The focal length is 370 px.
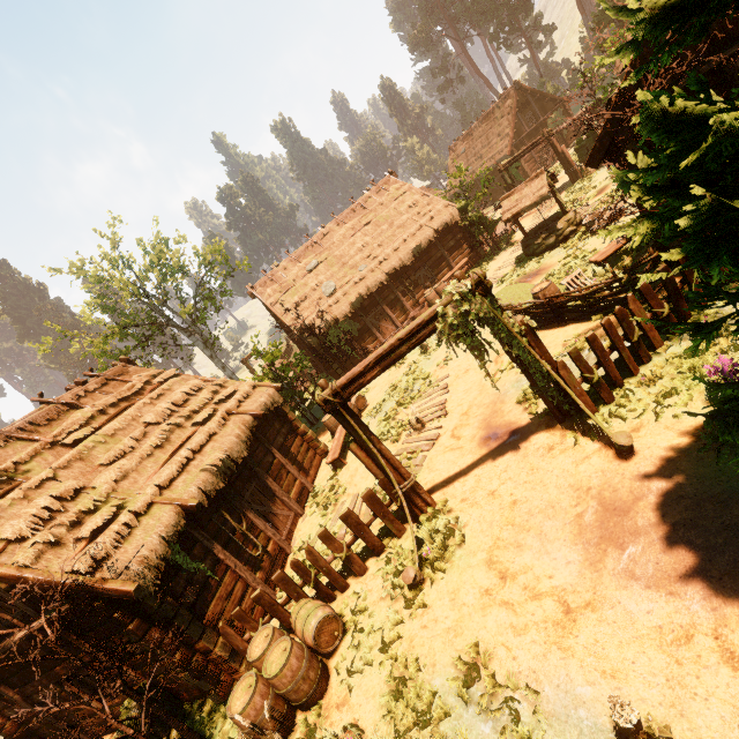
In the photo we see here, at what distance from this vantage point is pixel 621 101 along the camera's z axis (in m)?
7.03

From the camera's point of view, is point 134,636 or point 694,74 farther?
point 134,636

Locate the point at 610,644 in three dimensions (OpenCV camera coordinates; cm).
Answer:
(289, 331, 444)

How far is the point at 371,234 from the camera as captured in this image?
75.9 feet

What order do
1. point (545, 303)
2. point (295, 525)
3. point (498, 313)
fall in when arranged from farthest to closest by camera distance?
point (295, 525), point (545, 303), point (498, 313)

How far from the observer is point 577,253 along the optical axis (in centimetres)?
1391

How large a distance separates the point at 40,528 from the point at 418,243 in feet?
66.0

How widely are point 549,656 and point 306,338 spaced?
17.7 metres

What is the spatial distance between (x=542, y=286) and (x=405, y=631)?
9.46 m

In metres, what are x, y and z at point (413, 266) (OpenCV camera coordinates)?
(2.68, -6.23, 22.28)

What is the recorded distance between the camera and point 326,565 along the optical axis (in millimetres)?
7840

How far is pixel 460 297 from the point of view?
6.50 metres

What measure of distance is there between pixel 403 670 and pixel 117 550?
19.7 ft

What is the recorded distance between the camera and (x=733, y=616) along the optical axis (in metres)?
4.02

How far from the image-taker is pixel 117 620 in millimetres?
6980

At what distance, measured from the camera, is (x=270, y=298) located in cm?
2253

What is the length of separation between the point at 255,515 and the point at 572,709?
27.8ft

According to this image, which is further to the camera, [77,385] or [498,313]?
[77,385]

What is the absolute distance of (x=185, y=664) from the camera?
7.33 m

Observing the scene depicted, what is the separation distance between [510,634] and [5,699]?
1308 centimetres

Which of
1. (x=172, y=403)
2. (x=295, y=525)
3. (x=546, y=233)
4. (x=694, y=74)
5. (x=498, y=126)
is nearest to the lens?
(x=694, y=74)

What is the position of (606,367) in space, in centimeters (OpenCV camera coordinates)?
(453, -3, 706)
